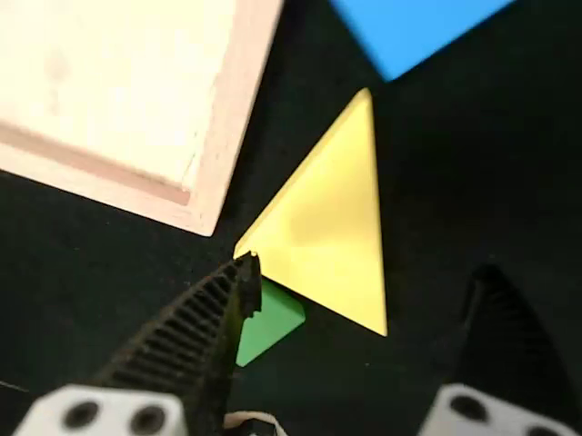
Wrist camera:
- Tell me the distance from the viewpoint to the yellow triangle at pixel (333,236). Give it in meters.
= 0.140
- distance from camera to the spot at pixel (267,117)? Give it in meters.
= 0.124
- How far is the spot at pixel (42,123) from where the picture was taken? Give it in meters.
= 0.127
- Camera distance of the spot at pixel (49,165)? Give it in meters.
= 0.134
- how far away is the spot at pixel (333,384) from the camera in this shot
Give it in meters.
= 0.204
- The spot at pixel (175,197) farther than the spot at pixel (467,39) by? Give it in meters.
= 0.032
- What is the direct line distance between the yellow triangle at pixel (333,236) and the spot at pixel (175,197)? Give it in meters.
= 0.055
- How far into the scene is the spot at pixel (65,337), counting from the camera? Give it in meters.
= 0.191
